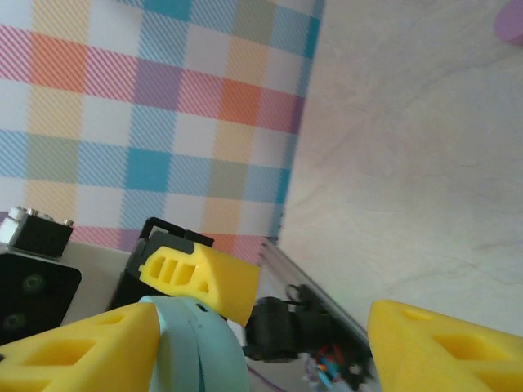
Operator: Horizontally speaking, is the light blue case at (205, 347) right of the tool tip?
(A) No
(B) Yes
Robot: (A)
